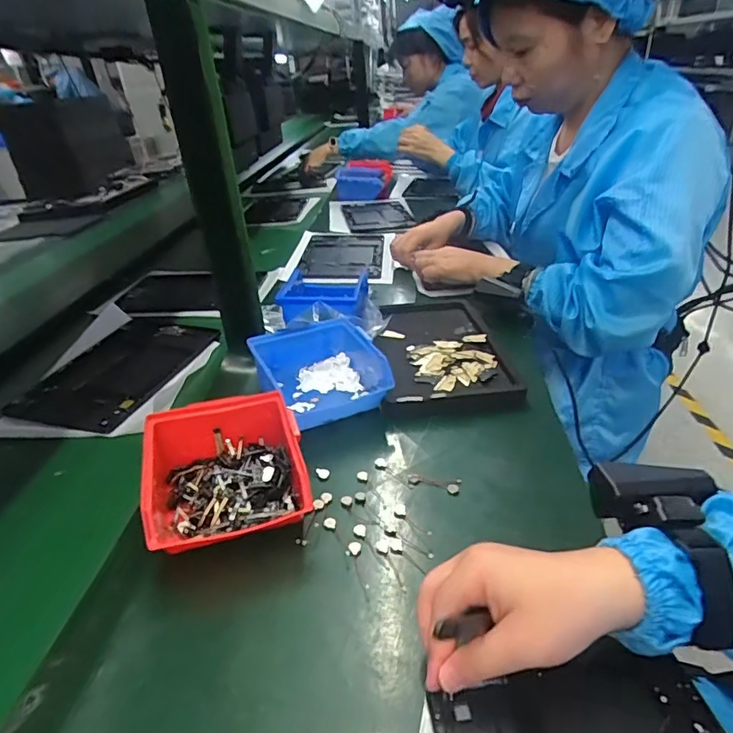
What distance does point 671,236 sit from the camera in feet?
1.960

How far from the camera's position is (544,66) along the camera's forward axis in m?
0.655

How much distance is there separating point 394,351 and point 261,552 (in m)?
0.311

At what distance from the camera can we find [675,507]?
311mm

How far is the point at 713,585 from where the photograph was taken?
287 millimetres

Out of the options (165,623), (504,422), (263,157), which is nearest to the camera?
(165,623)

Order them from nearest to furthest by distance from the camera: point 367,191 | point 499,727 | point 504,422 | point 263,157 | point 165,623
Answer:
point 499,727 < point 165,623 < point 504,422 < point 367,191 < point 263,157

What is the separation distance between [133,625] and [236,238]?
409mm

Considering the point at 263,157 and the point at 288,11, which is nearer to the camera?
the point at 288,11

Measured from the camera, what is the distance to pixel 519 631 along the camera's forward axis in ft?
0.900

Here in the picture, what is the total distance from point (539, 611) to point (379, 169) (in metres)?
1.269

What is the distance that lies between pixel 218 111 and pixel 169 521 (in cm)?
41.2

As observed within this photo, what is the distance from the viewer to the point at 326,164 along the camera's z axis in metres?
1.646

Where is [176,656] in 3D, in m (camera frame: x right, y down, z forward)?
(-0.124, 0.188, 0.336)

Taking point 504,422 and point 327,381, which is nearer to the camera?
point 504,422

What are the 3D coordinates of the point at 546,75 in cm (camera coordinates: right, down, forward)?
(23.4, -37.9, 67.3)

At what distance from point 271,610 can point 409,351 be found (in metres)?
0.356

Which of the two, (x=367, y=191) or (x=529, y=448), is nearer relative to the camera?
(x=529, y=448)

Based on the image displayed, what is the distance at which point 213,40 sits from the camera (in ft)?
4.467

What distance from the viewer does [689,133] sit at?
0.588 metres

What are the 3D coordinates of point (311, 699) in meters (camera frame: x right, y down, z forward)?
(-0.034, 0.202, 0.314)

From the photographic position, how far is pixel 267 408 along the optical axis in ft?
1.566

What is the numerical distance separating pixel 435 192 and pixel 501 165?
0.196 metres
